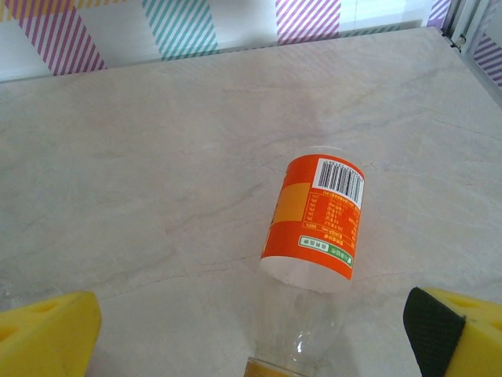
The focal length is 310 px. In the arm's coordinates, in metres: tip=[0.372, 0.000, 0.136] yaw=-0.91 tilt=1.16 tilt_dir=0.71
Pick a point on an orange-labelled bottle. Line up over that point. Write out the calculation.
Orange-labelled bottle: at (314, 228)
Where the gripper would land: (270, 362)
Offset right in the picture ≈ 0.030 m
Offset up in the picture ≈ 0.066 m
Picture right, in the arm's axes = (cos(yaw), sin(yaw)) = (cos(-0.91), sin(-0.91)) = (0.614, -0.790)
Picture up, in the arm's axes = (-sin(yaw), cos(yaw)) = (0.790, 0.614)
Move = offset right × picture right + offset up × picture up = 0.030 × (0.614, -0.790) + 0.066 × (0.790, 0.614) = (0.071, 0.017) m
Goal = tip + move = (0.372, 0.000) + (0.071, 0.017) = (0.443, 0.017) m
Length of the move = √(0.071² + 0.017²) = 0.073 m
Lined up before moving (within 0.02 m)? 0.073 ≥ 0.02, so no
